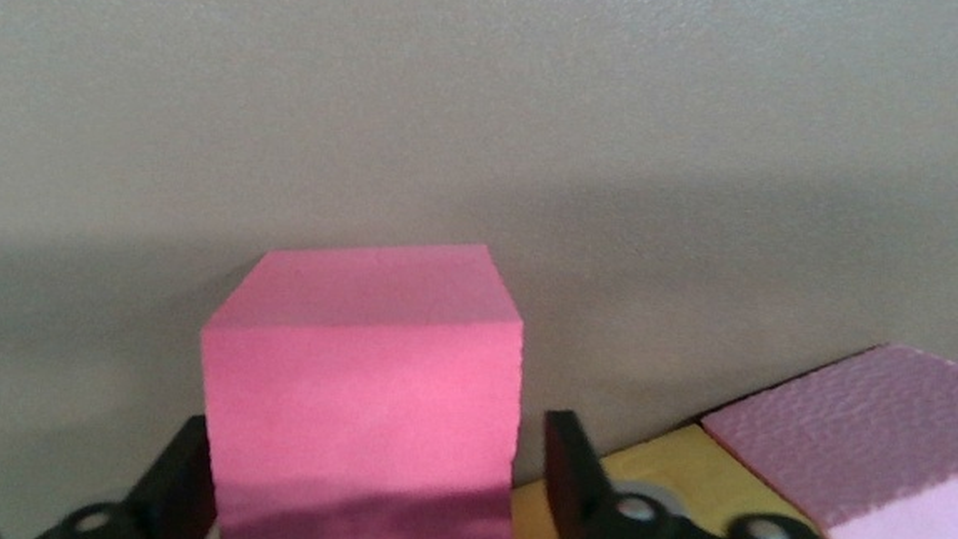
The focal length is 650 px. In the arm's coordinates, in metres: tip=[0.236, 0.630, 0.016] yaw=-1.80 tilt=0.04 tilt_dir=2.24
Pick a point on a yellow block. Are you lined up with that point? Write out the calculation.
Yellow block: at (675, 479)
Spot straight below the gripper: (385, 429)
Error right in the picture ≈ 0.073 m
Error up in the picture ≈ -0.012 m
Picture right, in the arm's axes = (cos(yaw), sin(yaw)) = (cos(-1.80), sin(-1.80)) = (-0.227, -0.974)
Picture up, in the arm's axes = (-sin(yaw), cos(yaw)) = (0.974, -0.227)
Move = error right × picture right + error up × picture up = 0.073 × (-0.227, -0.974) + (-0.012) × (0.974, -0.227) = (-0.028, -0.068) m
Goal = tip + move = (0.236, 0.630) + (-0.028, -0.068) = (0.208, 0.562) m
Length of the move = √((-0.028)² + (-0.068)²) = 0.074 m
Lined up (within 0.02 m)? 0.074 ≥ 0.02, so no
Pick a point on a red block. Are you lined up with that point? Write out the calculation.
Red block: at (361, 376)
Spot straight below the gripper: (385, 429)
Error right in the picture ≈ 0.000 m
Error up in the picture ≈ 0.032 m
Picture right, in the arm's axes = (cos(yaw), sin(yaw)) = (cos(-1.80), sin(-1.80)) = (-0.227, -0.974)
Picture up, in the arm's axes = (-sin(yaw), cos(yaw)) = (0.974, -0.227)
Move = error right × picture right + error up × picture up = 0.000 × (-0.227, -0.974) + 0.032 × (0.974, -0.227) = (0.031, -0.007) m
Goal = tip + move = (0.236, 0.630) + (0.031, -0.007) = (0.267, 0.623) m
Length of the move = √(0.031² + (-0.007)²) = 0.032 m
Lined up (within 0.02 m)? 0.032 ≥ 0.02, so no
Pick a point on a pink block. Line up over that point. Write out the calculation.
Pink block: at (867, 433)
Spot straight below the gripper: (385, 429)
Error right in the picture ≈ 0.113 m
Error up in the picture ≈ 0.006 m
Picture right, in the arm's axes = (cos(yaw), sin(yaw)) = (cos(-1.80), sin(-1.80)) = (-0.227, -0.974)
Picture up, in the arm's axes = (-sin(yaw), cos(yaw)) = (0.974, -0.227)
Move = error right × picture right + error up × picture up = 0.113 × (-0.227, -0.974) + 0.006 × (0.974, -0.227) = (-0.020, -0.111) m
Goal = tip + move = (0.236, 0.630) + (-0.020, -0.111) = (0.216, 0.519) m
Length of the move = √((-0.020)² + (-0.111)²) = 0.113 m
Lined up before moving (within 0.02 m)? 0.113 ≥ 0.02, so no
